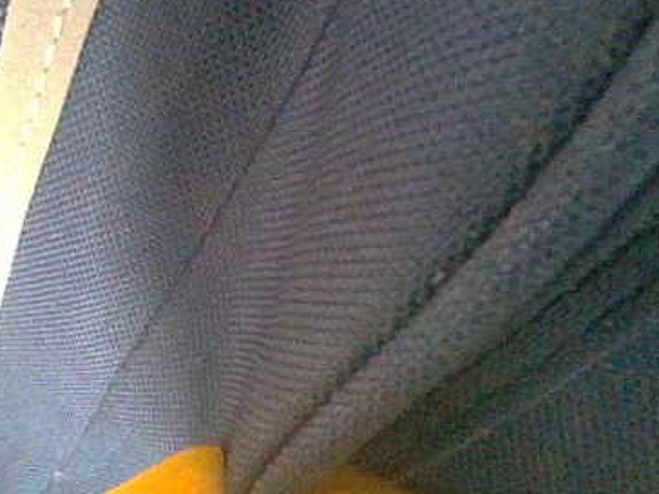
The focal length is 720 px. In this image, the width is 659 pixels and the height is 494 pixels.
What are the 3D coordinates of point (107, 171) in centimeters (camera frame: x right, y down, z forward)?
(-2.8, -1.0, 8.8)

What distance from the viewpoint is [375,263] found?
6.4 centimetres

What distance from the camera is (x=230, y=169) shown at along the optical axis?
8.1cm

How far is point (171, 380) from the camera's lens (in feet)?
0.331

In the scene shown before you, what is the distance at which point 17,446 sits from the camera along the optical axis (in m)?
0.139

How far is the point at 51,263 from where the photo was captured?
0.336 feet

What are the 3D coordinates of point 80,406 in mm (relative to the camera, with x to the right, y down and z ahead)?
(-43, 27, 119)

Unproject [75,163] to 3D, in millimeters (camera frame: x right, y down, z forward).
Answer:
(-33, -11, 90)

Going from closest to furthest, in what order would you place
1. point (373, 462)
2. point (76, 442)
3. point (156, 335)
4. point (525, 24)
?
1. point (525, 24)
2. point (373, 462)
3. point (156, 335)
4. point (76, 442)

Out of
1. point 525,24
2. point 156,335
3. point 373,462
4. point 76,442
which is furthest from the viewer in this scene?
point 76,442

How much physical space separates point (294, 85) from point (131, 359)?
54mm

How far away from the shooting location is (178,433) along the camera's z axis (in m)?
0.104

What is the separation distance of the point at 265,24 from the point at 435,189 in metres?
0.026

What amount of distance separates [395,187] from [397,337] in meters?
0.013

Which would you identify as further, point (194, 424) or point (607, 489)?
point (194, 424)

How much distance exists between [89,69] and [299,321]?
0.129ft

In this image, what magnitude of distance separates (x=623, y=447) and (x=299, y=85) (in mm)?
45

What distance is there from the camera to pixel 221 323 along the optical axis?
88 mm

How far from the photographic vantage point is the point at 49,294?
0.349 ft

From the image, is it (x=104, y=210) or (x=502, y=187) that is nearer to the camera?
(x=502, y=187)

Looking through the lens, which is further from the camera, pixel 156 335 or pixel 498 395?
pixel 156 335

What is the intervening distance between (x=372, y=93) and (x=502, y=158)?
0.043 feet

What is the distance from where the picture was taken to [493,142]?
5.6 centimetres
